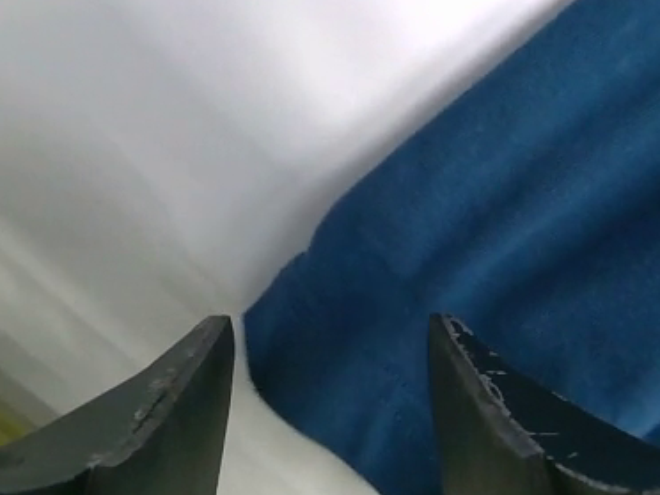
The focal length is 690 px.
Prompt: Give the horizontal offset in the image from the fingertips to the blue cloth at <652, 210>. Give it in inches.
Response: 3 inches to the right

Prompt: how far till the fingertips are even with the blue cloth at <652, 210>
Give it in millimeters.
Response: 16 millimeters

